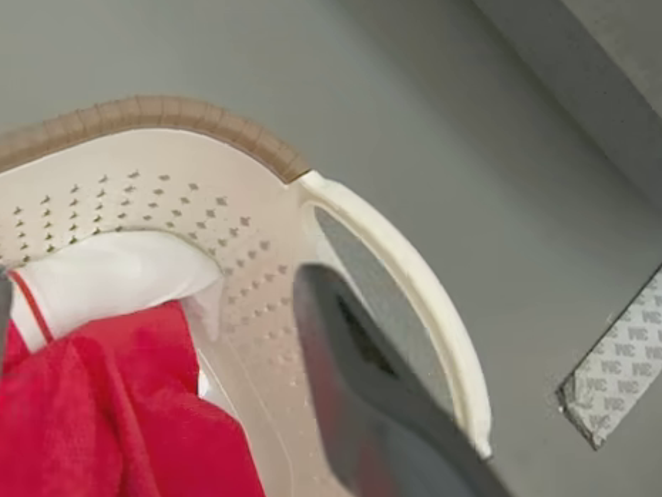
[request] Straight-line distance, the point at (123,138) to the point at (302,225)? (Unit: meters)
[reply] Just about 0.075 m.
[request] Straight-line distance, the point at (67,86) to the cream basket seen at (135,114)? (Unit: meters)
[reply] Just about 0.175 m.
[request] Straight-line distance, the point at (51,108) to the point at (453,71)? (Unit: meters)
[reply] Just about 0.265 m.
[request] Straight-line distance, the point at (195,251) to the point at (644,235)? (Unit: meters)
[reply] Just about 0.324 m.
[request] Depth reading at the cream basket seen at (135,114)? (Unit: meters)
[reply] It's roughly 0.242 m from the lens.
[request] Distance from camera to the point at (644,235) minus distance to the point at (67,86): what is it? (Unit: meters)
[reply] 0.137 m farther.
[request] camera to the point at (51,108) distance pls
(Unit: meters)
[reply] 0.381 m.
[request] am i right that the point at (302,225) is further from camera than the point at (195,251)
[reply] no
